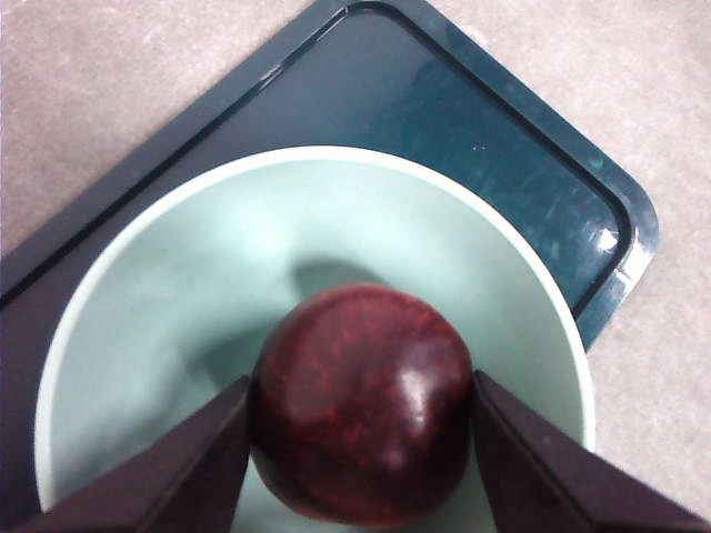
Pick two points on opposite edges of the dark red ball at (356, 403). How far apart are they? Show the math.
Physical span ≈ 4.8 cm
Edges: (251, 399), (466, 409)
Span in the image = √((466 - 251)² + (409 - 399)²) = 215 px
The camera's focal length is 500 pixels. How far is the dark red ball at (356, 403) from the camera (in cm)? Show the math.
Distance from the camera = focal length × physical span / span in the image = 500 × 4.8 / 215 = 11.2 cm
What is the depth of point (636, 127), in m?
0.216
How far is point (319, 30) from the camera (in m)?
0.199
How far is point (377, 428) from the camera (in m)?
0.102
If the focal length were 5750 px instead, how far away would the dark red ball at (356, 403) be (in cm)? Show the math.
Distance from the camera = focal length × physical span / span in the image = 5750 × 4.8 / 215 = 128.4 cm
